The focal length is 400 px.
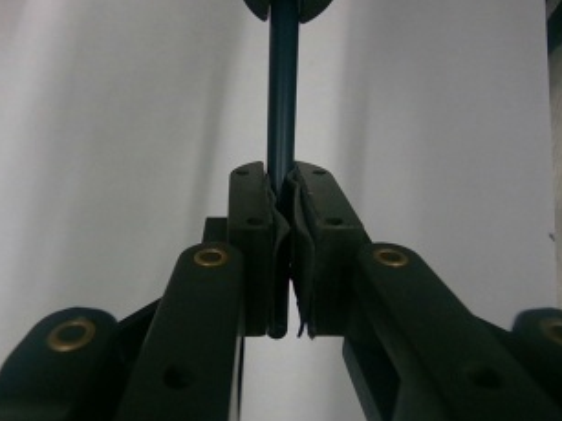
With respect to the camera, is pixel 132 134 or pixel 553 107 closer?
pixel 132 134

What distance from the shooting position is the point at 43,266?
0.538ft

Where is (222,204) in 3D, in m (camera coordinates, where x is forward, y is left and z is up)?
(0.178, 0.027, 0.003)

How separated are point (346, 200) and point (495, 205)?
127 mm

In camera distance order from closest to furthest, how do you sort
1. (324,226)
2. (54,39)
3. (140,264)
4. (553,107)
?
(324,226)
(140,264)
(54,39)
(553,107)

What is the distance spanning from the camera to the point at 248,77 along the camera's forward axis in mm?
196

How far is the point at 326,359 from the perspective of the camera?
16.5 cm

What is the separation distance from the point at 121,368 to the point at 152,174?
0.129 m

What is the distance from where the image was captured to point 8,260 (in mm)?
163

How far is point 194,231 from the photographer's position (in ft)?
0.570

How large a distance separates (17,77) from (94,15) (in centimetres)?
5.0

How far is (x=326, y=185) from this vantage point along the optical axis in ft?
0.324

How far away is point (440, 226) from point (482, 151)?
0.044m

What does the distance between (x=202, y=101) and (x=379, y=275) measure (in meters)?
0.145

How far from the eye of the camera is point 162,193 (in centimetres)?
17.7

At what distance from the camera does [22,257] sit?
0.164 metres

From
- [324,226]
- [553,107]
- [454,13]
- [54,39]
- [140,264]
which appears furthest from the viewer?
[553,107]

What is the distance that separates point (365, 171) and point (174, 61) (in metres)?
0.108

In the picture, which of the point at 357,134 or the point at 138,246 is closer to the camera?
the point at 138,246

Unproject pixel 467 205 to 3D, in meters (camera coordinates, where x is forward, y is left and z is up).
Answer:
(0.188, -0.085, 0.002)

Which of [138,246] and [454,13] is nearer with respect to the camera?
[138,246]

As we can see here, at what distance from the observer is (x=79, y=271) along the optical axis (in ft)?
0.541

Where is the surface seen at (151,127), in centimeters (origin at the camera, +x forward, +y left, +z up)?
(18.5, 6.2, 4.0)
